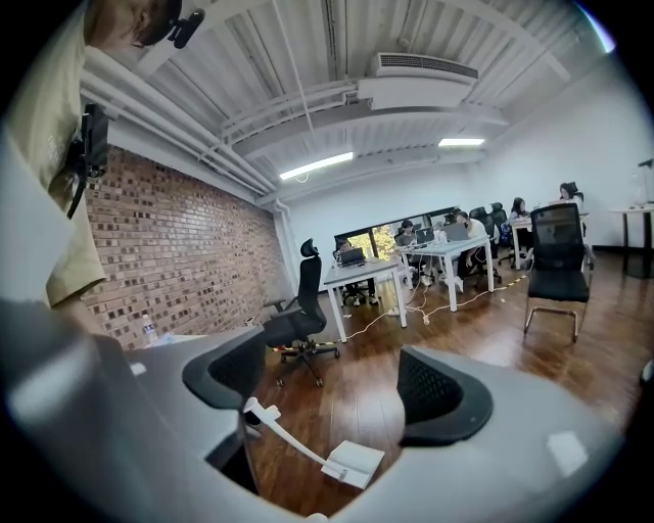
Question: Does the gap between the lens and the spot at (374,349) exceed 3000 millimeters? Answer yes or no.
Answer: no

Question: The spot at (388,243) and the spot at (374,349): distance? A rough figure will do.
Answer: Best guess: 295 centimeters.

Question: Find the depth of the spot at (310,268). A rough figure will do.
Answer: 145 centimeters from the camera.

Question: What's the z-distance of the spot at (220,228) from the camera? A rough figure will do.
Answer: 180 centimeters or so.

